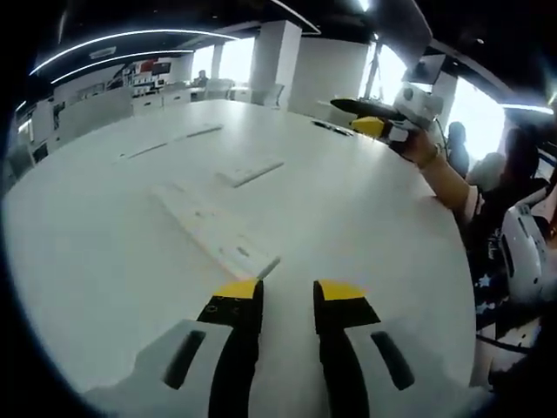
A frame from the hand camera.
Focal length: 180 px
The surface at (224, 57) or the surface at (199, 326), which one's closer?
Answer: The surface at (199, 326).
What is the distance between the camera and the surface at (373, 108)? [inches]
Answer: ~11.3 inches.
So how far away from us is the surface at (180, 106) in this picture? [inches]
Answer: ~28.7 inches.
